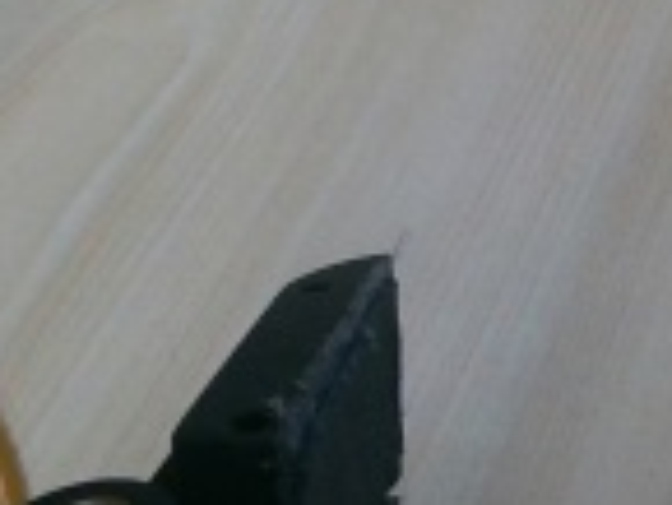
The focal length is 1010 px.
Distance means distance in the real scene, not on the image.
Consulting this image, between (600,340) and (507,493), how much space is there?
3.0cm

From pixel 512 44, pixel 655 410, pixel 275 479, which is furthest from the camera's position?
pixel 512 44

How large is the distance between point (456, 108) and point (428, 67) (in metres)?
0.01

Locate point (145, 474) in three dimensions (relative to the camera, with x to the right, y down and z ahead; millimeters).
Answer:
(-28, 34, 165)

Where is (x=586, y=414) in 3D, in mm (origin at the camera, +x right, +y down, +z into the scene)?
(39, 25, 152)

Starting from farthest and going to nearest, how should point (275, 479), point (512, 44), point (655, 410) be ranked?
point (512, 44) > point (655, 410) > point (275, 479)

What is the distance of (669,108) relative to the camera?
183 millimetres

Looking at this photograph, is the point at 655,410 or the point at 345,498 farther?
the point at 655,410

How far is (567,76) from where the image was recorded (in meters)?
0.19

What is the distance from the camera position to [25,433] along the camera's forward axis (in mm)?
175

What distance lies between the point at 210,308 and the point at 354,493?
0.10m

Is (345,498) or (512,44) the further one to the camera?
(512,44)

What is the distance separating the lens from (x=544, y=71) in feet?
0.64

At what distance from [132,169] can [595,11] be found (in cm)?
9.6

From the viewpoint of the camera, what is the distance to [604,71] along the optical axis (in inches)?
7.56

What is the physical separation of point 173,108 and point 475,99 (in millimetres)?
59

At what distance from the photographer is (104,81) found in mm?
218

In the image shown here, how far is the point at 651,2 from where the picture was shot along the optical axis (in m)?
0.20

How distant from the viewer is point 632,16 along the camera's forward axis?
7.82 inches

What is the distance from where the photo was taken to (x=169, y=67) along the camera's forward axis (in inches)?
8.53

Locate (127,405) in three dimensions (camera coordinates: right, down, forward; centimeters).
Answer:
(-3.2, 2.5, 17.3)
